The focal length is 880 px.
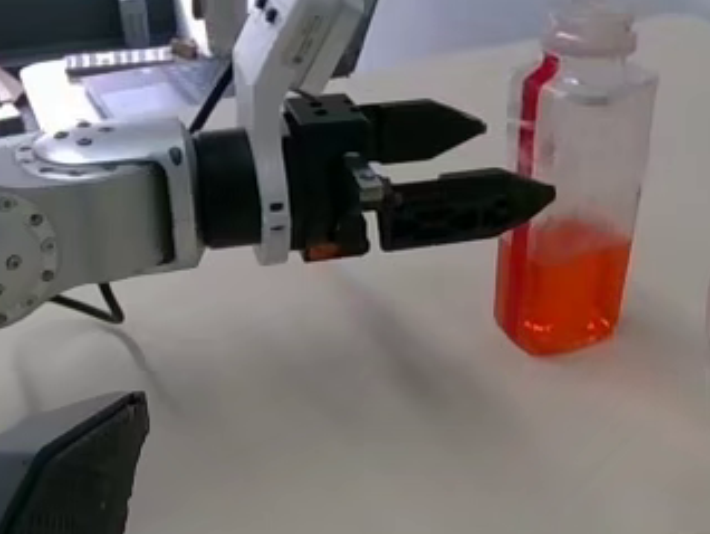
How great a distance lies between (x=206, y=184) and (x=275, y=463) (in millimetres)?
116

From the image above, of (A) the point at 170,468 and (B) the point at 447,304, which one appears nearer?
(A) the point at 170,468

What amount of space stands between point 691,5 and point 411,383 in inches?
26.40

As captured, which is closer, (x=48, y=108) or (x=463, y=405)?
(x=463, y=405)

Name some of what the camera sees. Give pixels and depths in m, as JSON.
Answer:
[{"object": "bottle", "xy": [570, 179], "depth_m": 0.371}]

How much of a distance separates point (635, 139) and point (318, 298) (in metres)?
0.179

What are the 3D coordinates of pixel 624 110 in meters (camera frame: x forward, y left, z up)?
(0.373, -0.113, 0.065)

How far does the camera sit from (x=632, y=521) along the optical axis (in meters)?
0.323

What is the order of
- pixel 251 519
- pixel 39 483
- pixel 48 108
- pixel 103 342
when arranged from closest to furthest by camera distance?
pixel 39 483
pixel 251 519
pixel 103 342
pixel 48 108

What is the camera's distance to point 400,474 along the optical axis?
35.0 centimetres

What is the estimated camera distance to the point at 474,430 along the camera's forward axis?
0.372 meters

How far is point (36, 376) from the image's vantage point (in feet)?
1.360

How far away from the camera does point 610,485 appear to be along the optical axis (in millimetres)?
340

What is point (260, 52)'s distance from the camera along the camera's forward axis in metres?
0.336

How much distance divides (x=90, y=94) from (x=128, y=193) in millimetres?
834

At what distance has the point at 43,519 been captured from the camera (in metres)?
0.071

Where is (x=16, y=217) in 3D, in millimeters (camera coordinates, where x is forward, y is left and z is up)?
(310, 118, 17)

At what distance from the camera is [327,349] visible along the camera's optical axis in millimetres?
427
